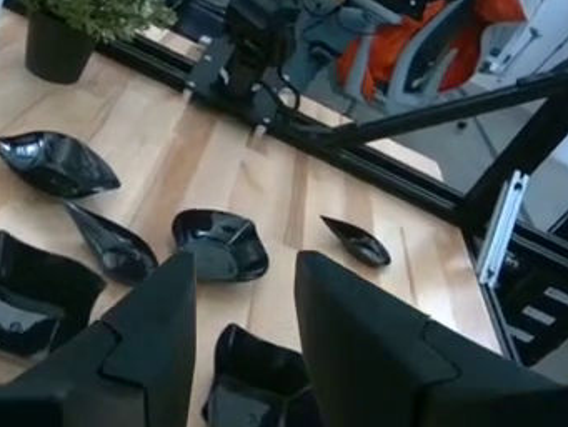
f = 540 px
[INFO] relative depth the spot at pixel 237,154 wrt the spot at pixel 259,411: 27.9 cm.
[INFO] camera range to the spot at pixel 348,417: 8.3 cm.
[INFO] measured depth of the plates @ 12,296: 34.2 cm.
[INFO] 3D distance between the spot at pixel 348,417 and the plates @ 12,296: 32.3 cm.
